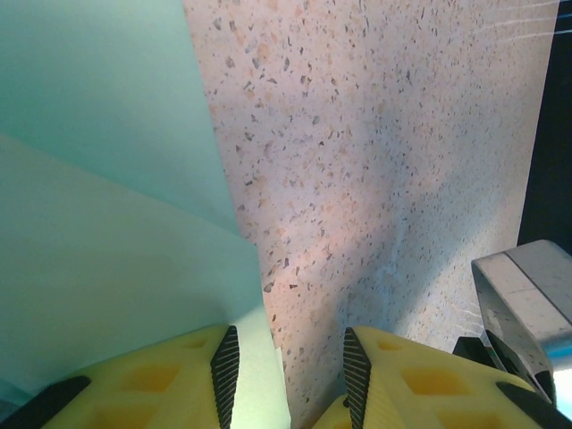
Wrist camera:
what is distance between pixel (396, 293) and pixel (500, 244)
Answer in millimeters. approx. 284 millimeters
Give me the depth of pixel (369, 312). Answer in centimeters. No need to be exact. approx. 17 centimeters
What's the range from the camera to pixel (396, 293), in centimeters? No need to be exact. approx. 19 centimeters
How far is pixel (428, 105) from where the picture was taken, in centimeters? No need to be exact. approx. 17 centimeters
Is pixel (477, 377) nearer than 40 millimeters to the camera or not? nope
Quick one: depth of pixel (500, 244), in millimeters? approx. 400 millimeters
